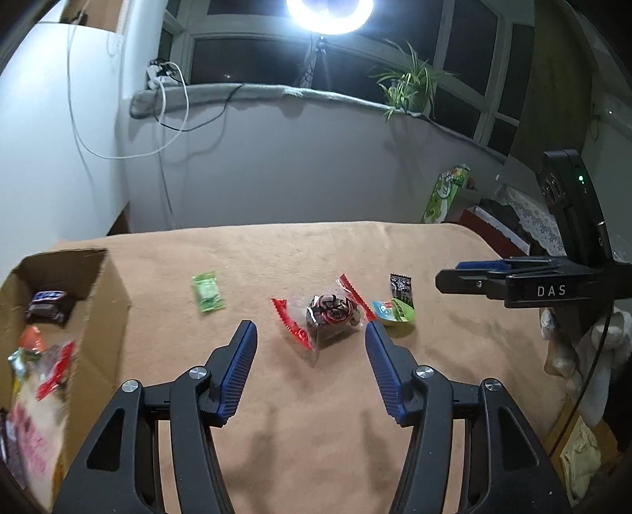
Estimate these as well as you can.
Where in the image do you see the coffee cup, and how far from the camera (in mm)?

I don't see the coffee cup anywhere in the frame.

Please determine whether the green carton is closer to the camera than the spot at pixel (x=188, y=287).

no

I'm trying to figure out if the spot at pixel (x=228, y=412) or the dark round snack is closer to the camera. Which?

the spot at pixel (x=228, y=412)

What's the distance from my viewpoint to the spot at pixel (x=275, y=154)?

approx. 641 millimeters

Find the tan cloth. Give the pixel, then the depth in mm.

(x=316, y=427), 146 millimeters

Work out how far the spot at pixel (x=410, y=78) is from the camera's viewpoint.

approx. 542 millimeters

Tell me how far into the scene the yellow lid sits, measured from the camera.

I can't find the yellow lid in this picture.

